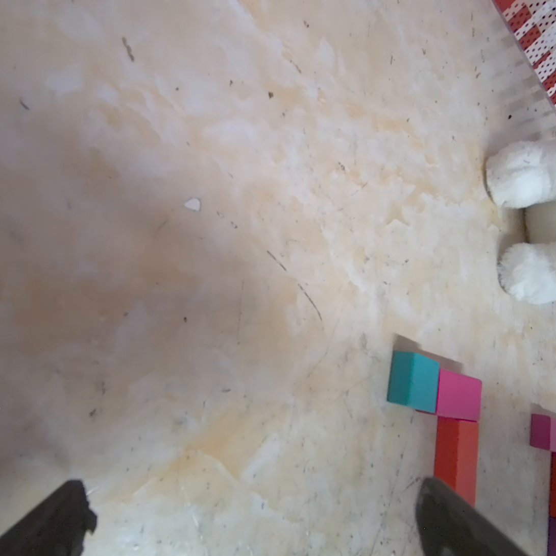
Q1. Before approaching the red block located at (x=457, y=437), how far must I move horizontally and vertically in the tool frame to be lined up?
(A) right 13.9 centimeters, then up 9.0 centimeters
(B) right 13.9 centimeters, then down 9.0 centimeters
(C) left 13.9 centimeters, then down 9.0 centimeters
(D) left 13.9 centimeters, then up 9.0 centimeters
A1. B

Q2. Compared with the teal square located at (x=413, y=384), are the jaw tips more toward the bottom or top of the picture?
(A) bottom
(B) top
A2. A

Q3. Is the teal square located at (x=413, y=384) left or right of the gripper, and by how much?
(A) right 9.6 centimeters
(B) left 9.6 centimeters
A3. A

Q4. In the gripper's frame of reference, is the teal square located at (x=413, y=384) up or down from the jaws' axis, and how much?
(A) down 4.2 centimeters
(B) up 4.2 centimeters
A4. A

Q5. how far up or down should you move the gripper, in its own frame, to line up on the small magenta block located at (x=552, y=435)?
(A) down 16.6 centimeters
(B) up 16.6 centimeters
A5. A

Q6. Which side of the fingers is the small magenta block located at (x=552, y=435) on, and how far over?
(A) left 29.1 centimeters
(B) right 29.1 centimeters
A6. B

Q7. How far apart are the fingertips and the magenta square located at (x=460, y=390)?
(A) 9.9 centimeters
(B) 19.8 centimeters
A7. B

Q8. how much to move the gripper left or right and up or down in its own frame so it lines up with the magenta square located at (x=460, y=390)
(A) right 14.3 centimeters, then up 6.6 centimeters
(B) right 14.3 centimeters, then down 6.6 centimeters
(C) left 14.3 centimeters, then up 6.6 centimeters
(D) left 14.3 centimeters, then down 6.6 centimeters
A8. B

